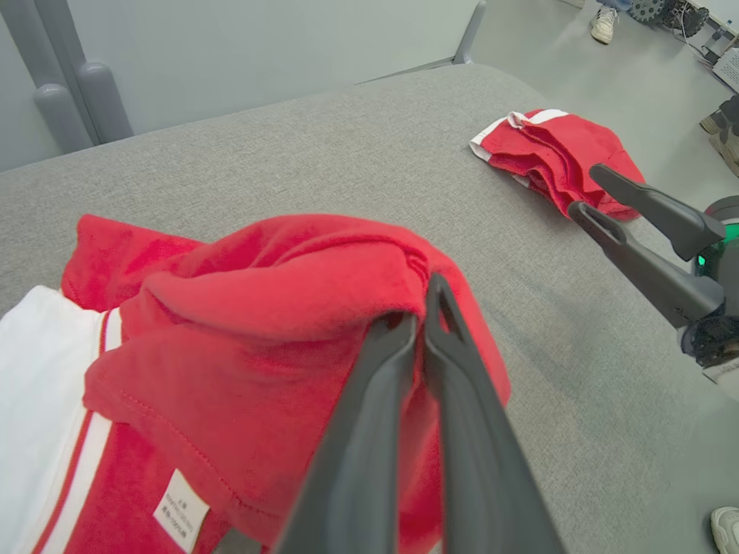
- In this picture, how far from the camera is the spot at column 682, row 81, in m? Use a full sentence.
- The camera is separated from the spot at column 682, row 81 by 1.82 meters.
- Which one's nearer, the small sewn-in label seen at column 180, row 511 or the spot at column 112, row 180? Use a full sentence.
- Comparing the small sewn-in label seen at column 180, row 511 and the spot at column 112, row 180, the smaller distance from the camera belongs to the small sewn-in label seen at column 180, row 511.
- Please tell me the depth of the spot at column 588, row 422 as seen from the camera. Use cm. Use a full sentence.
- Measured from the camera, the spot at column 588, row 422 is 26 centimeters away.
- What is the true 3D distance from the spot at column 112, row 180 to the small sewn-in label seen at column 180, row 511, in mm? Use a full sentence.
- The real-world distance between the spot at column 112, row 180 and the small sewn-in label seen at column 180, row 511 is approximately 217 millimeters.
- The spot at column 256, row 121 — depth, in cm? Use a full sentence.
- In camera coordinates, the spot at column 256, row 121 has a depth of 34 centimeters.
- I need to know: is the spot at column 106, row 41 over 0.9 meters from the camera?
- nope
